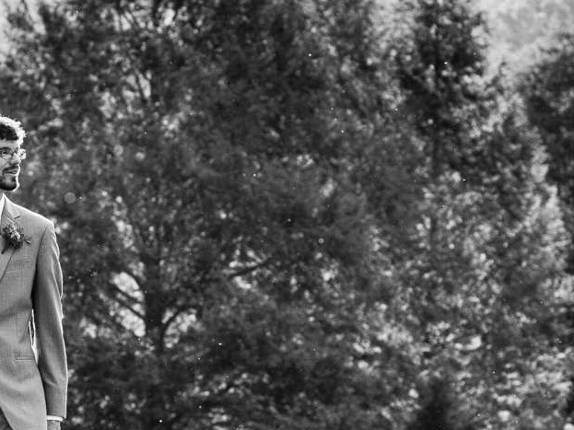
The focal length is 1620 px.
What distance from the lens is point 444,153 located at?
43253 mm

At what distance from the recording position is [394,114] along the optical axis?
3964 cm

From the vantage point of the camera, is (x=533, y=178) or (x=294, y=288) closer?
(x=294, y=288)

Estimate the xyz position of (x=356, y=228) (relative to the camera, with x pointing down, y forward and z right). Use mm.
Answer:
(284, 32986, 1382)

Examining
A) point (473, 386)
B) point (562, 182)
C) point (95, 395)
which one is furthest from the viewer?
point (562, 182)

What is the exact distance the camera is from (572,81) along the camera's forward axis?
54412 mm

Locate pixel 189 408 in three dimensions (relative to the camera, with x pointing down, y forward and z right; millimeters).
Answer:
(3837, 32028, -1934)

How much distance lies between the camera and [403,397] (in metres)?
33.8

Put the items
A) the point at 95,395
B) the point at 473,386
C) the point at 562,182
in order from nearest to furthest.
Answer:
the point at 95,395 → the point at 473,386 → the point at 562,182

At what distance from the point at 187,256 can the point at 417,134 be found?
455 inches

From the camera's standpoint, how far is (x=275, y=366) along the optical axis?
31963 mm

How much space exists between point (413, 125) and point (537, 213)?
4209mm

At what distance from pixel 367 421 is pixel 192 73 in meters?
8.17

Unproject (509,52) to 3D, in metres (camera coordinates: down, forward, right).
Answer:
(-5.51, 56.06, 7.52)

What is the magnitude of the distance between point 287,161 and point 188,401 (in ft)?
18.4

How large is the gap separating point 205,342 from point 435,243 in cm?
820

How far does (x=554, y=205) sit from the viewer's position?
4615cm

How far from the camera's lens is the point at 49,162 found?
1267 inches

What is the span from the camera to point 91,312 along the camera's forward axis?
3218cm

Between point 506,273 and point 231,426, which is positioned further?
point 506,273

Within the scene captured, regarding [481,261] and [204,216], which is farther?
[481,261]

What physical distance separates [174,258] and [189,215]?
0.93 m

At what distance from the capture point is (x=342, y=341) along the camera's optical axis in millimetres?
32511
